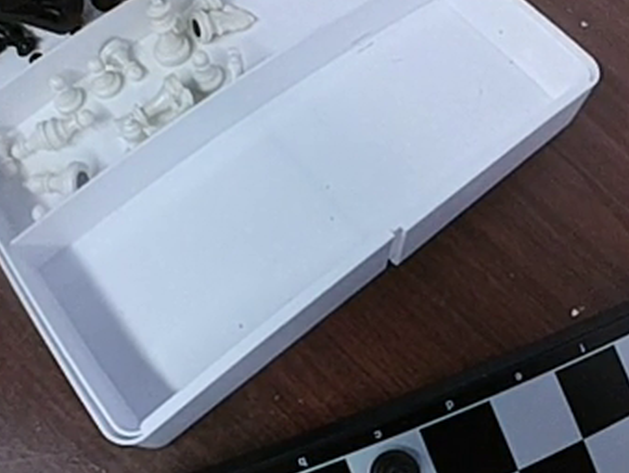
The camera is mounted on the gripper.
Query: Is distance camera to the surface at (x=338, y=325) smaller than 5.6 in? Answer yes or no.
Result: No
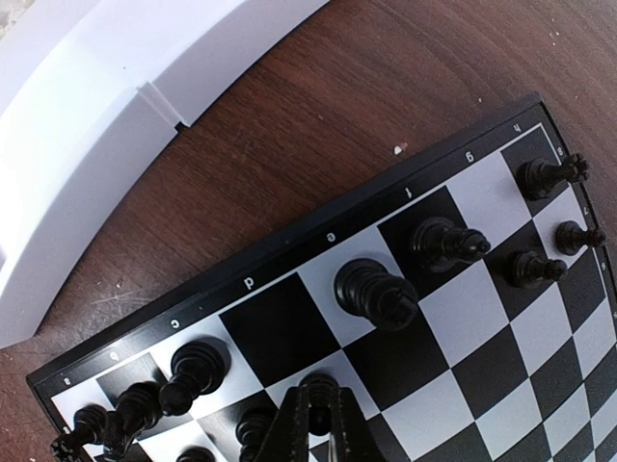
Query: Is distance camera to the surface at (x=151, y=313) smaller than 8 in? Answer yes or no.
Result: Yes
